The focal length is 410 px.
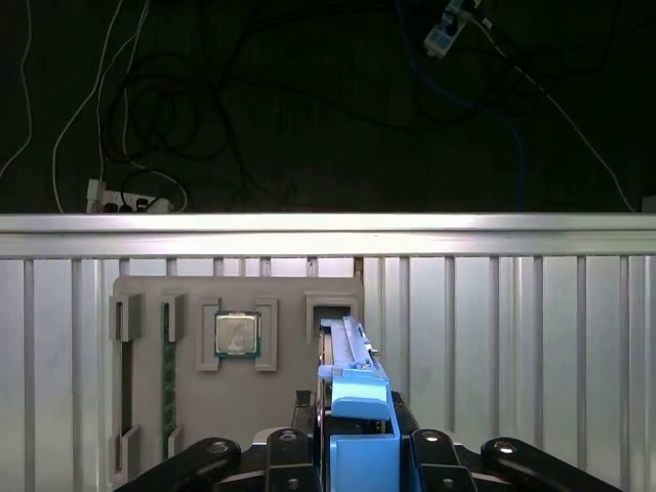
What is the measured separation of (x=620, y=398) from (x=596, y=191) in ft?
3.519

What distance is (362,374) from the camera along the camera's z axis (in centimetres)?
13.6

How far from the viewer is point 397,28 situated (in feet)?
3.867

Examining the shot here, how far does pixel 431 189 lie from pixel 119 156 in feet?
2.994

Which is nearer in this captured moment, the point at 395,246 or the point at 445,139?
the point at 395,246

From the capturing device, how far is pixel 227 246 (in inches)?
13.52

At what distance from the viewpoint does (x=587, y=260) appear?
1.170 feet

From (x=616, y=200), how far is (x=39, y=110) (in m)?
1.736

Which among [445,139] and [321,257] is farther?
[445,139]

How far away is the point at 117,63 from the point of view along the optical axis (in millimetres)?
1162

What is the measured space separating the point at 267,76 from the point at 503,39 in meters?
0.708

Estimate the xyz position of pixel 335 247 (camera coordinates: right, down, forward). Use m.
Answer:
(0.006, -0.003, 0.347)

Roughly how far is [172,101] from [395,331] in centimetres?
108.3

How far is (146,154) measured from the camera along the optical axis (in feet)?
3.821

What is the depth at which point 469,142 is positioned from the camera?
119.9cm

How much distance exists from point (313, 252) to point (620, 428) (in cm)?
31.6

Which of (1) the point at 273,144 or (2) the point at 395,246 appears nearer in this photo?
(2) the point at 395,246

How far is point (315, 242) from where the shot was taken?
0.347m

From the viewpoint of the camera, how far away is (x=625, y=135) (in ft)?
4.000

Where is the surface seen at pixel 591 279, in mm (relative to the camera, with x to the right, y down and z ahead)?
(235, 25, 357)

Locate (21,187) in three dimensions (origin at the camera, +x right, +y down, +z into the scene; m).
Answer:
(-0.888, -0.186, 1.158)
